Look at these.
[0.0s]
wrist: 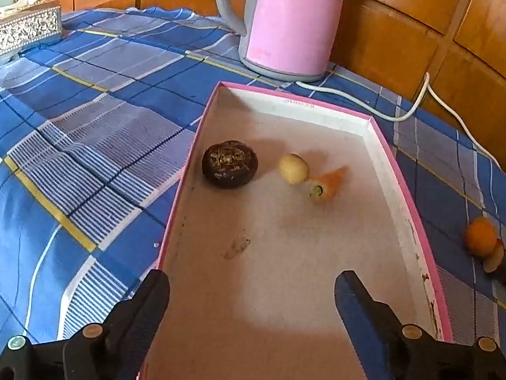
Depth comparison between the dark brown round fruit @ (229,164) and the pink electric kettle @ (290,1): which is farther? pink electric kettle
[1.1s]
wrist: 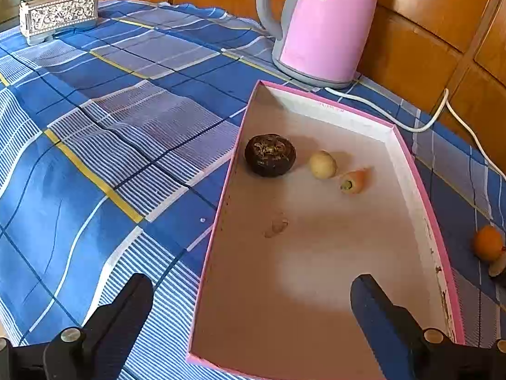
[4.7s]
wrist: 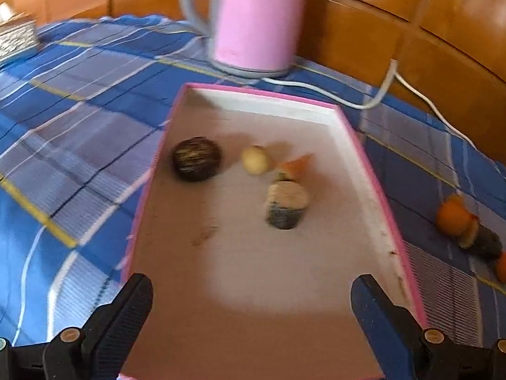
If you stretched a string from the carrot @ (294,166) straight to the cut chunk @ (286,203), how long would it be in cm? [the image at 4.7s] 5.3
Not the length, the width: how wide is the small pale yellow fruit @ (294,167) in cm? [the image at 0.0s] 2.7
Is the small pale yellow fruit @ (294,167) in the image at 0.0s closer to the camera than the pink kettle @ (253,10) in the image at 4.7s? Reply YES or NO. YES
